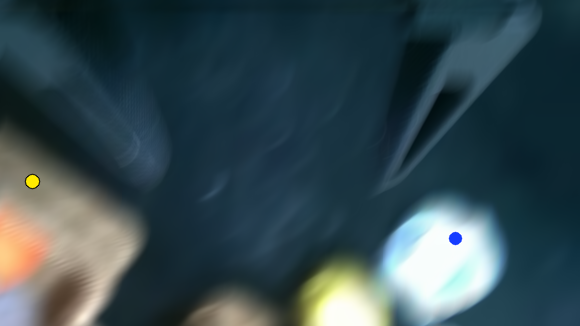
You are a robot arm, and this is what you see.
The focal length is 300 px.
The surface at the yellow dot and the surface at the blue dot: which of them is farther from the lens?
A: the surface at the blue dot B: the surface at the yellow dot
A
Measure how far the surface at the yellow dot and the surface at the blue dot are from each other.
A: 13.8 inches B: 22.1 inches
A
